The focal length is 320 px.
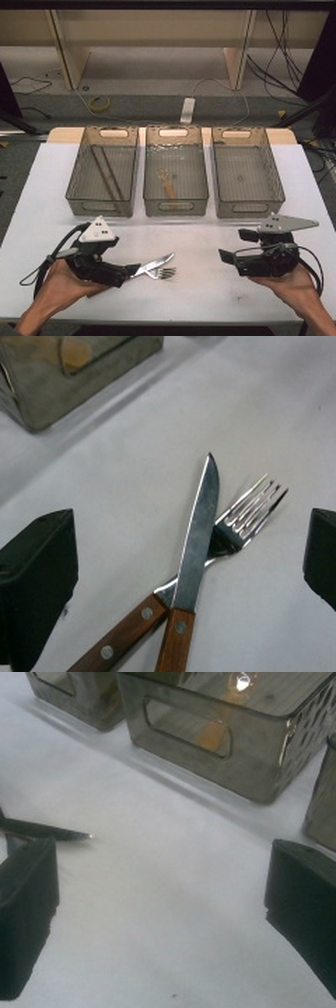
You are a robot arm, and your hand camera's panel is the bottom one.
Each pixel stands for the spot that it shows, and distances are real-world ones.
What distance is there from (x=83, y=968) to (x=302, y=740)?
0.21 meters

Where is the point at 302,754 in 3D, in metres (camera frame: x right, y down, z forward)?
(0.097, -0.063, 0.246)

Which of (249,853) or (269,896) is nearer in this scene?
(269,896)

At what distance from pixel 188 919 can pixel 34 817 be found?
0.525 ft

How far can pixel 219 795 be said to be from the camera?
26.4 cm

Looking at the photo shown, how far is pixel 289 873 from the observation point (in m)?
0.09

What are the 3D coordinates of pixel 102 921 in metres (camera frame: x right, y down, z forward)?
(-0.043, 0.053, 0.207)

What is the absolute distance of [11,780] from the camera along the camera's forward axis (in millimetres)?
303

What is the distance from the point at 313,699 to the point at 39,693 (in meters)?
0.32

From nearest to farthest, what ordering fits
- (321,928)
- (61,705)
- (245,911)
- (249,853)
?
(321,928) → (245,911) → (249,853) → (61,705)

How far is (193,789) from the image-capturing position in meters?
0.27

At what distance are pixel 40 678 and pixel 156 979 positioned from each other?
341mm

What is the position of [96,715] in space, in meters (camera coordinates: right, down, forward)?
(-0.072, -0.126, 0.318)

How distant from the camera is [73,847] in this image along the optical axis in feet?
0.81

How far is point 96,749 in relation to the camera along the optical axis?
0.32m

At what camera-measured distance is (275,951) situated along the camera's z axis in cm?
18.9

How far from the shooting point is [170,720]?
0.876ft

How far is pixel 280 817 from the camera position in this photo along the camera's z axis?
245mm

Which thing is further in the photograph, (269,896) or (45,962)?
(45,962)

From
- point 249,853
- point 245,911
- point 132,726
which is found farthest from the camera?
point 132,726

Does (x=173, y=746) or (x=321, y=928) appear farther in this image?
(x=173, y=746)

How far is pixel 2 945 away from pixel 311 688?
36.8cm

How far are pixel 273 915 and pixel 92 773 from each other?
236 millimetres
